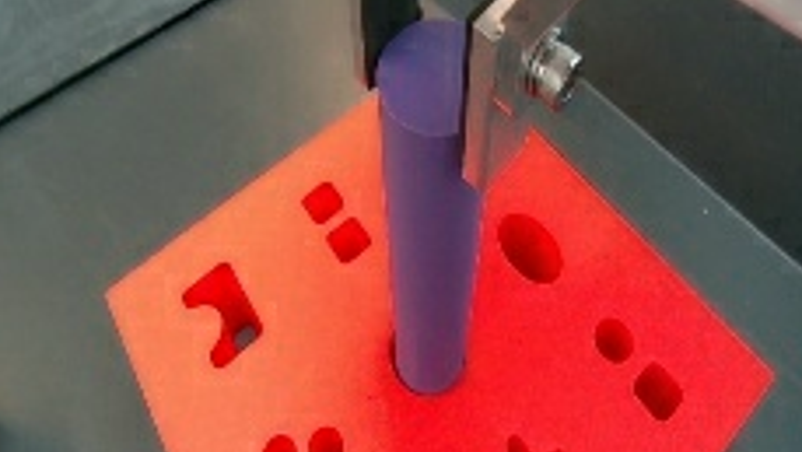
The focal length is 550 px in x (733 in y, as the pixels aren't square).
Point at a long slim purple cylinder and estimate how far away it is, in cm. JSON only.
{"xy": [432, 211], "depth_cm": 16.1}
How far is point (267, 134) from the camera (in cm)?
39.3
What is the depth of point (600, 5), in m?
0.381
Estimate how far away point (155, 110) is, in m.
0.408
